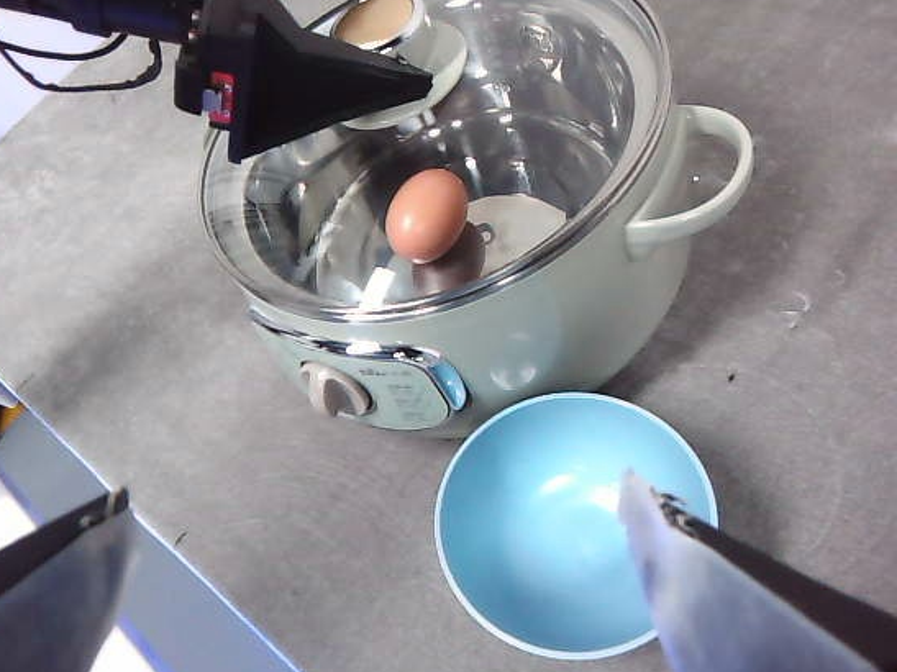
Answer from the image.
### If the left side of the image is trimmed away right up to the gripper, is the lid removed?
no

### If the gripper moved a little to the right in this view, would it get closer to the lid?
yes

